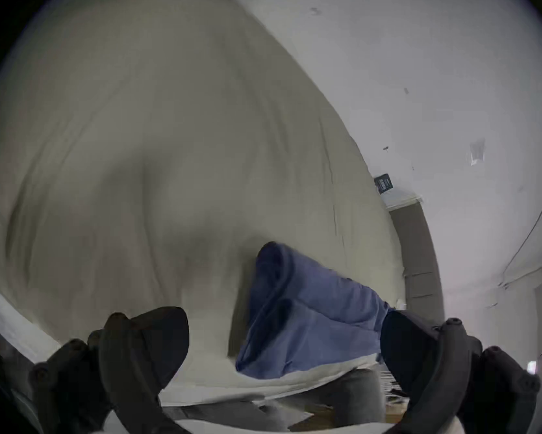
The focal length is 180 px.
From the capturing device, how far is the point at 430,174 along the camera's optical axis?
3.556 ft

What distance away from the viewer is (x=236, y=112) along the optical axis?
211mm

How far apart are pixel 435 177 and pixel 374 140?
26.24 inches

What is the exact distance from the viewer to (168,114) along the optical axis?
0.14m

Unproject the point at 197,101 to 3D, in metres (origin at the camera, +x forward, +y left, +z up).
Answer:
(0.168, 0.082, 0.126)

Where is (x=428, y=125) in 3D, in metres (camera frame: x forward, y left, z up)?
(0.810, -1.006, 0.626)

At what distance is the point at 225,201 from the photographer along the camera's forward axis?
0.17 metres

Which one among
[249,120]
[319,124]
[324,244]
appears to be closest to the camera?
[249,120]

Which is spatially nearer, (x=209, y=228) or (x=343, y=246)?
(x=209, y=228)

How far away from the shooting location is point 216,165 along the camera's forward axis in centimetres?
16.9

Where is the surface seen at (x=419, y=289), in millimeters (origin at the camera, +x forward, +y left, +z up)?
(877, -968, -467)

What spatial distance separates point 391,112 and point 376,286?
102.7 cm

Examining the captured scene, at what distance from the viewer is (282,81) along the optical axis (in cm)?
37.0

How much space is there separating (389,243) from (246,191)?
0.99 m

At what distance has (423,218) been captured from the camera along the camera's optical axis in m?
1.13

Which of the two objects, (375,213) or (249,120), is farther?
(375,213)

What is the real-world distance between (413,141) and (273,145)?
1.26 meters

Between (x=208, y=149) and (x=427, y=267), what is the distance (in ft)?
4.64

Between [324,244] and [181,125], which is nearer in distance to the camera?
[181,125]

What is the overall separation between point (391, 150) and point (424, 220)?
62.4 centimetres

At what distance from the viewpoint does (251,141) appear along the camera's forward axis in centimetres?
21.7

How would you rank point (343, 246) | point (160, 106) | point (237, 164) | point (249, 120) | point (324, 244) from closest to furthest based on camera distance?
point (160, 106), point (237, 164), point (249, 120), point (324, 244), point (343, 246)

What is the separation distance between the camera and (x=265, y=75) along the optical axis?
0.31 meters
